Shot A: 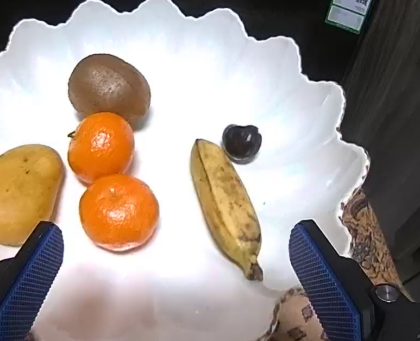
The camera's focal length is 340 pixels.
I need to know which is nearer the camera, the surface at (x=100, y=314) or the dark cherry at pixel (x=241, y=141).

Looks like the surface at (x=100, y=314).

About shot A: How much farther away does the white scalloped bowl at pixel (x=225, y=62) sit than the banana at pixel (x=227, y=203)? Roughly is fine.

Roughly 8 cm.

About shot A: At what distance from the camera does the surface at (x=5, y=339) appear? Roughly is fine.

Close to 6 cm.

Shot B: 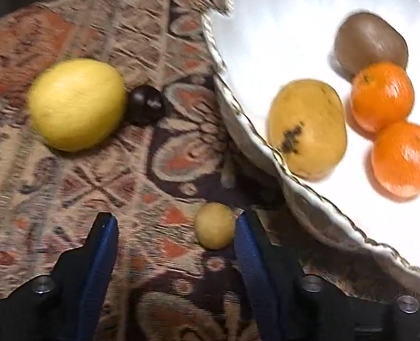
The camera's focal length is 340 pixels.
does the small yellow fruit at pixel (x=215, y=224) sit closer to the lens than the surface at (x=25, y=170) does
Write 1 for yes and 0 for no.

1

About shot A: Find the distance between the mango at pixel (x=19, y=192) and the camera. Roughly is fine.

About 17 cm.

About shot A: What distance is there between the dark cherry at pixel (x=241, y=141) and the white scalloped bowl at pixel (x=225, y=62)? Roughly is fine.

Straight line: 8 cm.

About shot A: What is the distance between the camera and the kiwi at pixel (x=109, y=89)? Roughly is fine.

Depth: 22 cm.

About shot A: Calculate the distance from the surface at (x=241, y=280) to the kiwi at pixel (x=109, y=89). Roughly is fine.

Somewhere around 15 cm.

